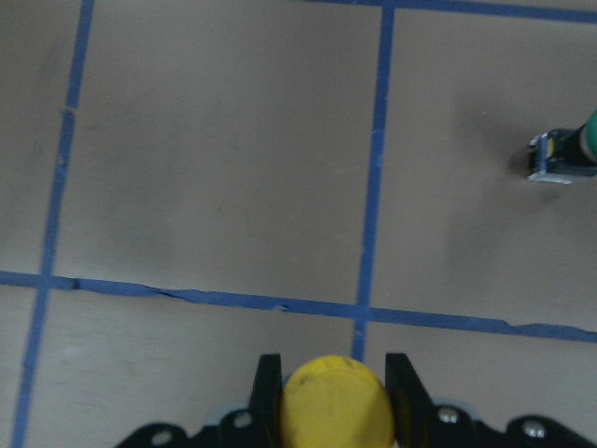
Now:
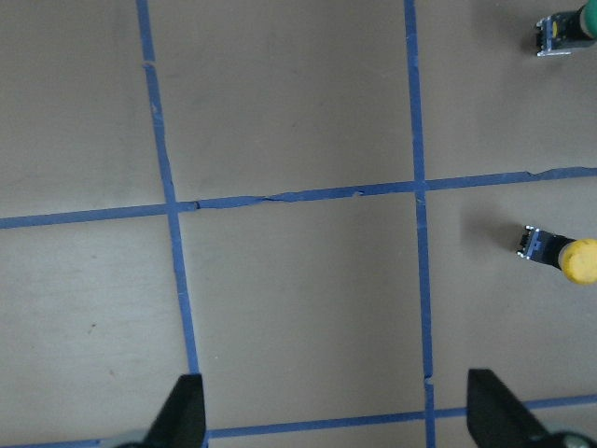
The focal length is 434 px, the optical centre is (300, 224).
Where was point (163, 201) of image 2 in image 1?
[36, 271]
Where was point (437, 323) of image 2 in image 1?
out of view
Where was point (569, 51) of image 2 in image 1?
[567, 180]
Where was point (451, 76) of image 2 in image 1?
[418, 185]
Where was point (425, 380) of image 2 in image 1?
out of view
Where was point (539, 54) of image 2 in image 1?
[531, 178]
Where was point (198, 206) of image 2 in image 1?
[76, 286]
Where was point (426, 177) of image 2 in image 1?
[372, 304]
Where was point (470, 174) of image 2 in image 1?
[430, 310]
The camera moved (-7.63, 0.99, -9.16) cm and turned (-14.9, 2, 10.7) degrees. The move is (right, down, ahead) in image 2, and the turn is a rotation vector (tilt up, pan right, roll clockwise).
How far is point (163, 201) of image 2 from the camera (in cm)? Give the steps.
In image 1: (36, 271)
Lens distortion: small
Corrected for the turn = (36, 271) rotated by (14.9, -2, -10.7) degrees = (20, 209)
Parallax in x = 20 - 163 = -143 px
Pixels from centre = 20 - 300 = -280 px
Depth = (focal length * move right - pixels from centre * move ahead) / parallax = (434 * (-7.63) - (-280) * (-9.16)) / (-143) = (-3311.42 - 2564.8) / (-143) = -5876.22 / (-143) = 41.1 cm
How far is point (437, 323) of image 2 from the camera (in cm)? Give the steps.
In image 1: out of view, so can't triangulate
Estimated depth ~ 43.8 cm
